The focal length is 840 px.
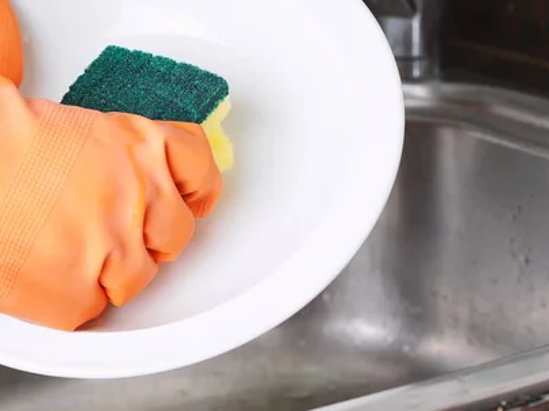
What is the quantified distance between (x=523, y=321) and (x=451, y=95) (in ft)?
0.73

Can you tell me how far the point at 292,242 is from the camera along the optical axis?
53 cm

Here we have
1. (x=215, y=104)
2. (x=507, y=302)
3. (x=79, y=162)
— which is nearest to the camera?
(x=79, y=162)

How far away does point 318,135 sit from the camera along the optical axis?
1.91ft

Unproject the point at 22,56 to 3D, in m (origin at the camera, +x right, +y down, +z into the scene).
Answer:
(-0.18, -0.11, 0.60)

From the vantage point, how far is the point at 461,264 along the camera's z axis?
0.80m

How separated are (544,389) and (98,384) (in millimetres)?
472

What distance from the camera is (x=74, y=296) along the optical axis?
461mm

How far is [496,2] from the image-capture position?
868 mm

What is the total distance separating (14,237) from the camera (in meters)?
0.44

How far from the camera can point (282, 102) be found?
607mm

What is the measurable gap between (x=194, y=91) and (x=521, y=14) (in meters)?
0.45

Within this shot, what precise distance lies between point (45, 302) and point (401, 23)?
0.50 metres

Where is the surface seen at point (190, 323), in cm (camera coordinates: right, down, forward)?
(-5, 7, 49)

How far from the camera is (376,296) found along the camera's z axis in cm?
84

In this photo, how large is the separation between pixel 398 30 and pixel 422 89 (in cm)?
6

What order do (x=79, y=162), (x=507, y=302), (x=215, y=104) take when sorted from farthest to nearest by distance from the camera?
(x=507, y=302) > (x=215, y=104) > (x=79, y=162)

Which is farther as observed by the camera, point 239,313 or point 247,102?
point 247,102

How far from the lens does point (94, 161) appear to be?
44 cm

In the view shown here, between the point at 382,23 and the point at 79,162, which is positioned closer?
the point at 79,162

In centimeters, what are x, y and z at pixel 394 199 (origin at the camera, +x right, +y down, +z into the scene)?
(12, -1, 82)

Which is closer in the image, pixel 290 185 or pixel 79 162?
pixel 79 162

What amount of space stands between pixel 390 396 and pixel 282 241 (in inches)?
5.1
